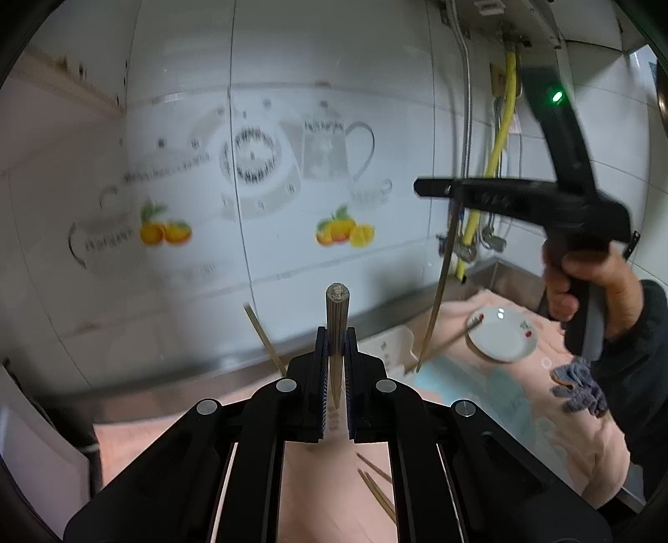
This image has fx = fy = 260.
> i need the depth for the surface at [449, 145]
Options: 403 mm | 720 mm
403 mm
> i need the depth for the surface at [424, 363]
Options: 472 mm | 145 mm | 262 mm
472 mm
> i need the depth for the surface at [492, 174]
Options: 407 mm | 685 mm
407 mm
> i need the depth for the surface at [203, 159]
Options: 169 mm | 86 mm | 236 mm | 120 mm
236 mm
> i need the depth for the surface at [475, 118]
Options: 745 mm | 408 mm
408 mm
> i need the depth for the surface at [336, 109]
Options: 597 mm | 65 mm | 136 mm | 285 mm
285 mm
